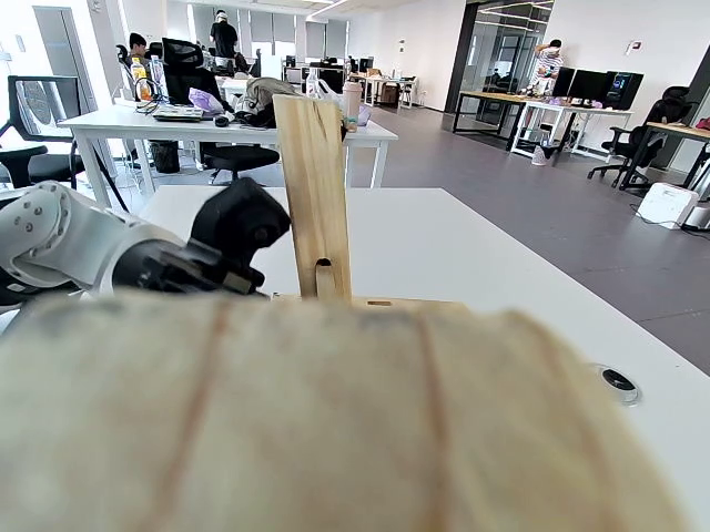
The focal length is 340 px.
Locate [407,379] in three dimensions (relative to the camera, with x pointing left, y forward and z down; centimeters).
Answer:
(-1.1, 6.5, 1.6)

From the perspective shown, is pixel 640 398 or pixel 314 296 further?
pixel 640 398

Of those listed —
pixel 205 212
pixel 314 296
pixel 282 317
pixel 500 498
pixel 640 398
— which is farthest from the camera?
pixel 640 398

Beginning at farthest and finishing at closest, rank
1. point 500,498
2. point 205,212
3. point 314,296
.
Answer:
point 205,212, point 314,296, point 500,498

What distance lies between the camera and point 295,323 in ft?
0.236

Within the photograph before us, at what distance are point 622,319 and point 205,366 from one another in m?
0.478

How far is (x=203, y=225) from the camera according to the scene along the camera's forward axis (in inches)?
7.48

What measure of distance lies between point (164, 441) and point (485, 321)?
0.251 feet

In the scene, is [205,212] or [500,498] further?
[205,212]

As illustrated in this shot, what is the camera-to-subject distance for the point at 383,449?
5.4 centimetres

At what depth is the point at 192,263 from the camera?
0.179m

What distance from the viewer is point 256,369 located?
0.207 ft

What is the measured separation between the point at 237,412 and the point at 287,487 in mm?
15

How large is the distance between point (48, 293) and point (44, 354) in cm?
21.9

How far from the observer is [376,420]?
0.058m

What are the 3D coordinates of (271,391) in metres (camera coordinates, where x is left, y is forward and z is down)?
(0.014, 0.060, 0.017)

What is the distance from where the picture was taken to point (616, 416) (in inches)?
3.01

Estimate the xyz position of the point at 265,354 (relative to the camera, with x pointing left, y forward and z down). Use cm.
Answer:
(1.6, 6.6, 1.2)

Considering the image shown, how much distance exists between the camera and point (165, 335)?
0.065 m

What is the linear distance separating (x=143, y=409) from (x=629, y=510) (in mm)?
107

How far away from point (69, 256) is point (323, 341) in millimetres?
226

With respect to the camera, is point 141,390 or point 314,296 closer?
point 141,390

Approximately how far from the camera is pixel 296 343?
6.8cm
